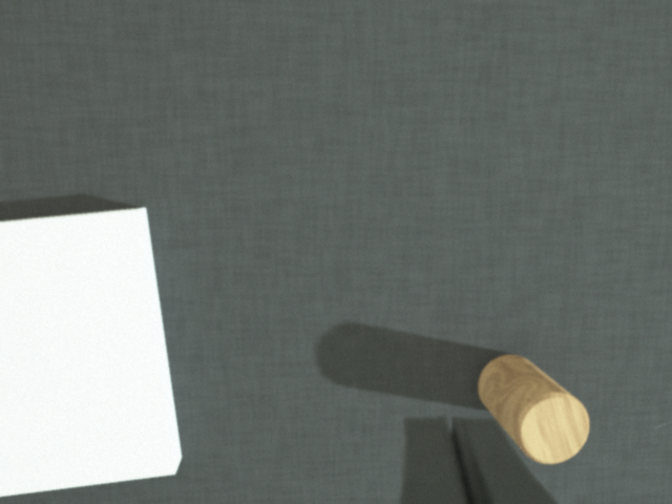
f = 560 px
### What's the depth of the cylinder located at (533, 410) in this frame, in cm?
Approximately 14.9 cm.

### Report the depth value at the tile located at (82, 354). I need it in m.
Approximately 0.160 m.

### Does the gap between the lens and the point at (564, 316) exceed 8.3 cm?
Yes.

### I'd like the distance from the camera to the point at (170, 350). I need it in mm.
Approximately 172 mm.

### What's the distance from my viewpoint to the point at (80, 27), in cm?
Approximately 15.6 cm.

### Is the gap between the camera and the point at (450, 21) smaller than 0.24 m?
Yes.

